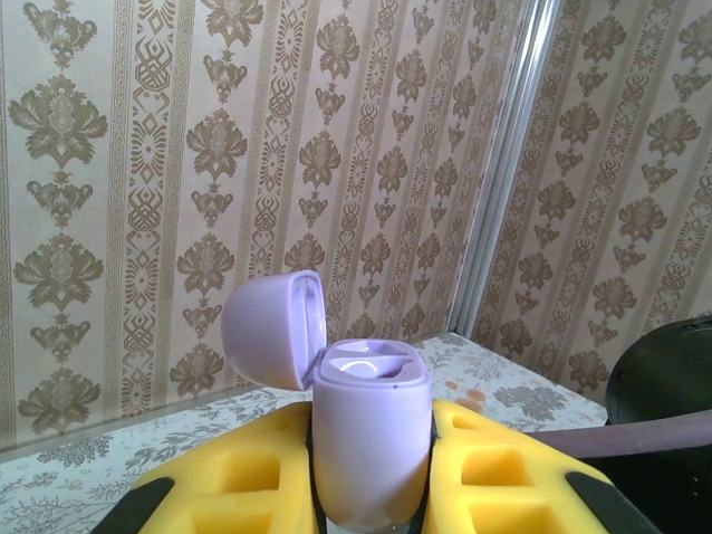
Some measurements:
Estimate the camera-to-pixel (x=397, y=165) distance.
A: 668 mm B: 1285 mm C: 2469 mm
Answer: A
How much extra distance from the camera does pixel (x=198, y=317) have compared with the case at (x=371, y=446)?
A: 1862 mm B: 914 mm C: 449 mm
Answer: C
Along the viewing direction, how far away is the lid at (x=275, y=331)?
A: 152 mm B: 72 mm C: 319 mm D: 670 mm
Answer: B
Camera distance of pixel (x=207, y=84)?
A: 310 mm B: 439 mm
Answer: B
